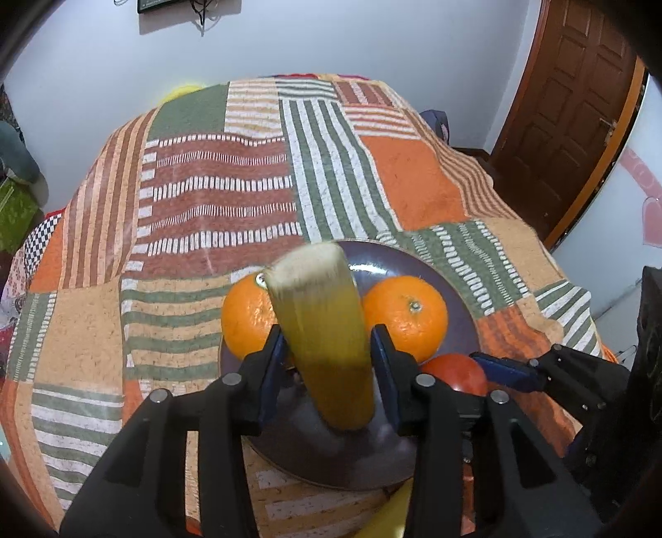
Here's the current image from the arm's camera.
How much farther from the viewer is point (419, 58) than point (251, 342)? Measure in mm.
819 millimeters

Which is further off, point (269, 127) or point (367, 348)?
Point (269, 127)

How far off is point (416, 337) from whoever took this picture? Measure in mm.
145 millimeters

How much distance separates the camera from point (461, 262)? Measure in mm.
233 millimeters

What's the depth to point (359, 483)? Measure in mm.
113 millimeters

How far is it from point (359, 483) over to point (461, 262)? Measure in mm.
215 millimeters

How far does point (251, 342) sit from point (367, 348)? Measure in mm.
68 millimeters

